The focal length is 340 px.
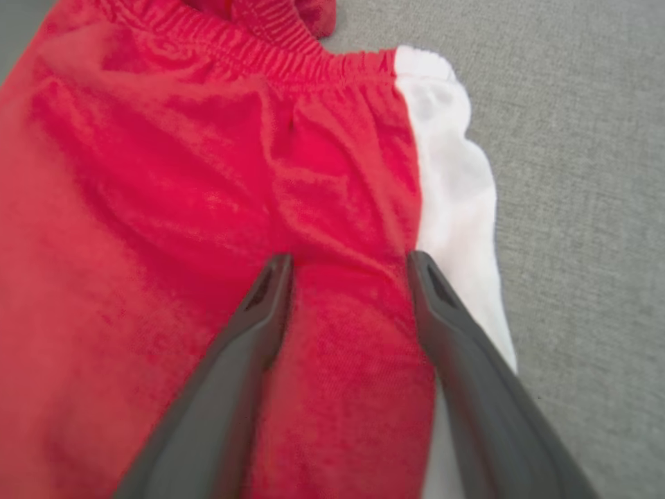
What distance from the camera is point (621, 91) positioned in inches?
3.95

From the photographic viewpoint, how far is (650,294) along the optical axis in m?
0.076

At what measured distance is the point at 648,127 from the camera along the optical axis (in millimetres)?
94

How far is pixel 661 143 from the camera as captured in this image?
91mm

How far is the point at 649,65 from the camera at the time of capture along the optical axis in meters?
0.104

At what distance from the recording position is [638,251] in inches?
3.14

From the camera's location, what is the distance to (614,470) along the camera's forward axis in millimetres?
67

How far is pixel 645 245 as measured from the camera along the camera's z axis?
80 mm

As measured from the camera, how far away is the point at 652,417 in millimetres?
67
